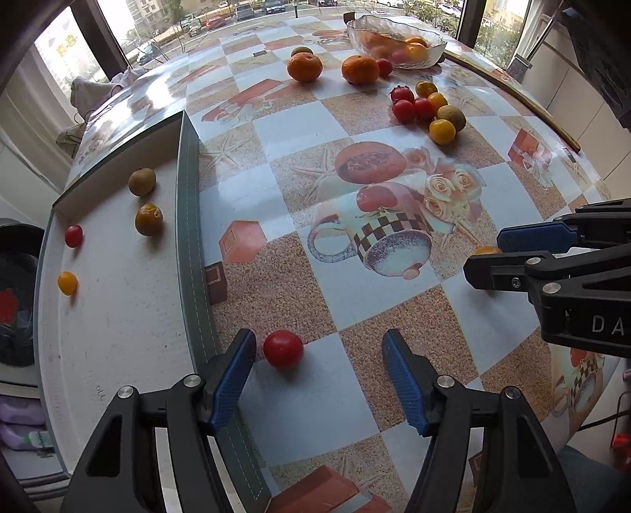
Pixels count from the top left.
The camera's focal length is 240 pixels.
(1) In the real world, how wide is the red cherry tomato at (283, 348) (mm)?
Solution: 21 mm
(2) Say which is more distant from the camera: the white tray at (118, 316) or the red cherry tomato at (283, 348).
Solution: The white tray
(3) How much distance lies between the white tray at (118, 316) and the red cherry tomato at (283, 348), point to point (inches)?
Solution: 5.1 in
